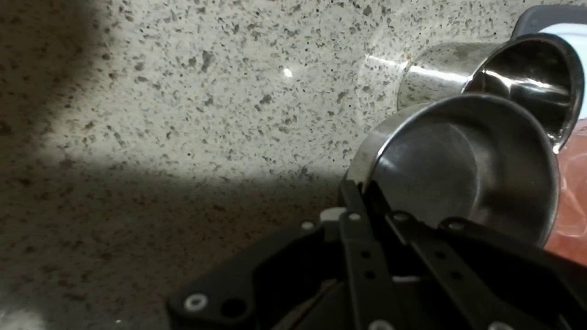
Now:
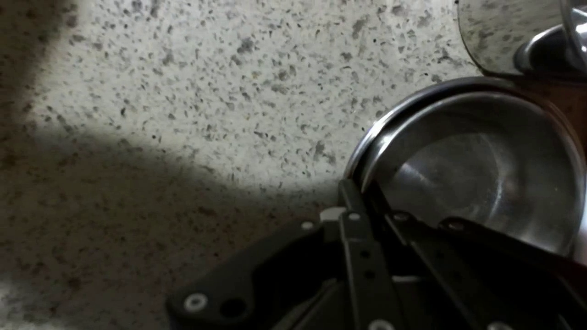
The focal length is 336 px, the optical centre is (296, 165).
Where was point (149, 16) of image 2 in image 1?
[200, 71]
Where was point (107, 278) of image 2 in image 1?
[133, 254]
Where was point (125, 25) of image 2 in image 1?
[181, 75]
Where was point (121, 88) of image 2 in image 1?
[169, 118]
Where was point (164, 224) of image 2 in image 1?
[185, 216]
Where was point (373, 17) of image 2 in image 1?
[351, 91]
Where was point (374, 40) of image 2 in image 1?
[349, 105]
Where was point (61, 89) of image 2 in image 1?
[121, 114]
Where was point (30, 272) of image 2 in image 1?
[68, 249]
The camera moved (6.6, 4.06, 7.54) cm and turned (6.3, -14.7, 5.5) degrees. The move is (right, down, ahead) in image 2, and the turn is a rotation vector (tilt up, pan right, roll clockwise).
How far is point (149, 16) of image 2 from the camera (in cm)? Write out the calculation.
Match in image 1: (200, 71)
Lens distortion: small
Without the rotation = (200, 71) rotated by (-6.3, 14.7, -5.5) degrees = (284, 118)
Disparity in x = 284 - 149 = 135 px
Pixels from centre = 284 - 296 = -12 px
Depth = (focal length × move right - pixels from centre × move ahead) / disparity = (336 × 6.6 - (-12) × 7.54) / 135 = (2217.6 - (-90.48)) / 135 = 2308.08 / 135 = 17.1 cm
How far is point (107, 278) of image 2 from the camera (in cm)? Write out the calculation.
Match in image 1: (133, 254)
Lens distortion: small
Without the rotation = (133, 254) rotated by (-6.3, 14.7, -5.5) degrees = (236, 297)
Disparity in x = 236 - 107 = 129 px
Pixels from centre = 236 - 296 = -60 px
Depth = (focal length × move right - pixels from centre × move ahead) / disparity = (336 × 6.6 - (-60) × 7.54) / 129 = (2217.6 - (-452.4)) / 129 = 2670 / 129 = 20.7 cm
